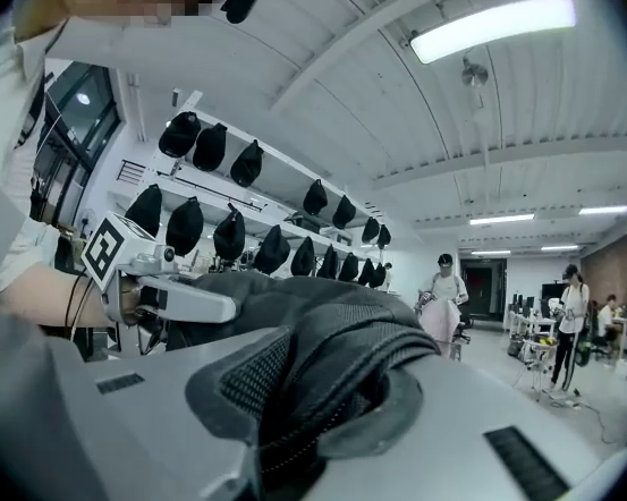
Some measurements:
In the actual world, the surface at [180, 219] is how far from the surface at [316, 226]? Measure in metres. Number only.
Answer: 1.061
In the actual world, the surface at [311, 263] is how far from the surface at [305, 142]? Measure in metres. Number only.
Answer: 1.852
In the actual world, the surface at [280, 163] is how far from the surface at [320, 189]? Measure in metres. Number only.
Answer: 0.315
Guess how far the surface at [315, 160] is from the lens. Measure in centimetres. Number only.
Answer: 241.3
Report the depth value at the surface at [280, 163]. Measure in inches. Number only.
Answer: 40.7
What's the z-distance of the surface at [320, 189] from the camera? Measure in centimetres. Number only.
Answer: 107.1
